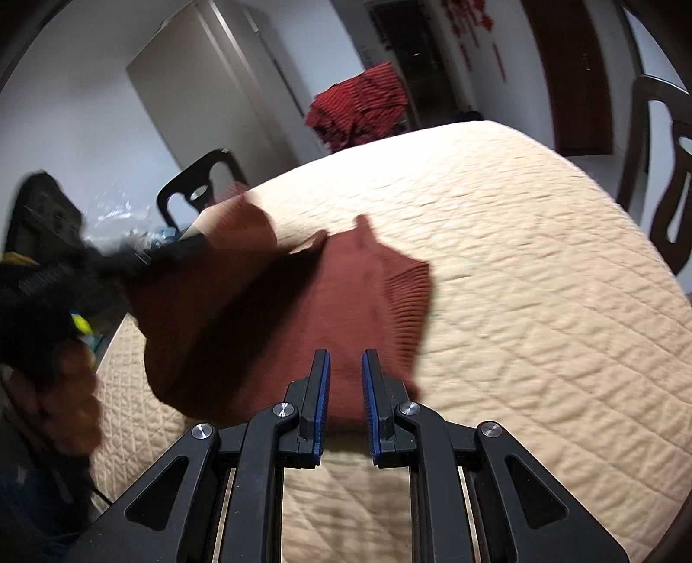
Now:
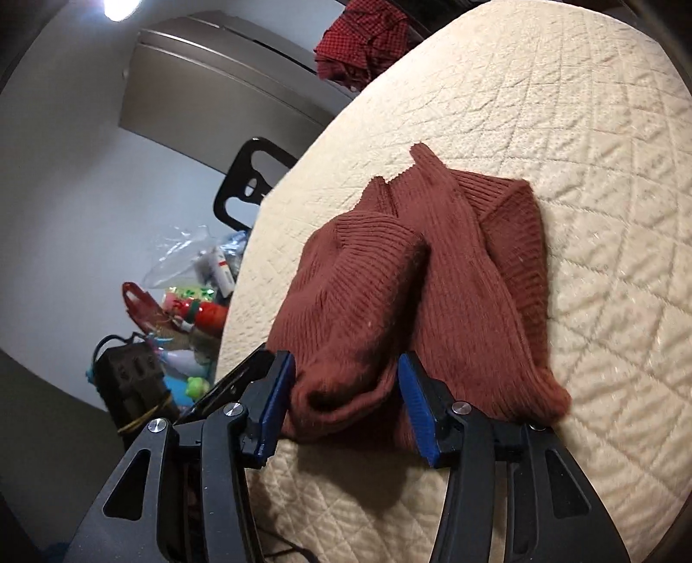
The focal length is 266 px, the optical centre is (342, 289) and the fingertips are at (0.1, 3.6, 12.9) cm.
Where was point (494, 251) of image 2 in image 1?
[390, 301]
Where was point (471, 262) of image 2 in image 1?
[372, 303]
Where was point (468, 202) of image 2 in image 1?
[383, 266]
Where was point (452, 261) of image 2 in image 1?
[358, 299]
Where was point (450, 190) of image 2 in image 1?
[373, 254]
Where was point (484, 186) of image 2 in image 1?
[398, 259]
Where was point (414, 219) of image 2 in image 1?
[339, 265]
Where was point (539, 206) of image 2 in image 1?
[433, 283]
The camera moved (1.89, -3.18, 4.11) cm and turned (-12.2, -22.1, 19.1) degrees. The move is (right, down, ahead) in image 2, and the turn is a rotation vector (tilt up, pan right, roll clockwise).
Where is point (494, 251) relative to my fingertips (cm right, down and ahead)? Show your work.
Match in image 1: (390, 301)
Lens distortion: too large to triangulate
Depth: about 11.6 cm
Right of the camera: about 7.5 cm
Down from the camera: about -1.9 cm
From the fingertips = (right, down, depth) - fingertips = (7.5, -1.9, 11.6) - (0.1, 3.6, 12.9) = (7.4, -5.5, -1.3) cm
Would closing now pinch that exact spot? no
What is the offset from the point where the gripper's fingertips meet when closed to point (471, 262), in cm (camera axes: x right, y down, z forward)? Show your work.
Match in image 1: (372, 303)
Lens distortion: small
Corrected for the turn = (372, 303) rotated by (12.2, 22.1, -19.1) degrees = (480, 213)
Disparity in y = 213 - 262 = -49 px
Pixels from centre = 213 - 289 = -76 px
Depth = (focal length * move down - pixels from centre * move ahead) / disparity = (266 * (-3.18) - (-76) * 4.11) / (-49) = (-845.88 - (-312.36)) / (-49) = -533.52 / (-49) = 10.9 cm
Right of the camera: about 5.8 cm
Down from the camera: about -1.2 cm
From the fingertips = (right, down, depth) - fingertips = (5.8, -1.2, 10.9) - (0.1, 3.6, 12.9) = (5.7, -4.8, -2.0) cm
Would closing now pinch that exact spot? no
